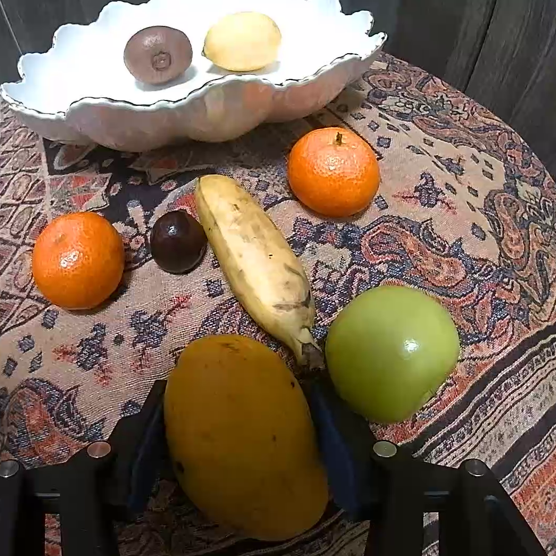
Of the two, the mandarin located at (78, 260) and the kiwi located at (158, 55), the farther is the kiwi.
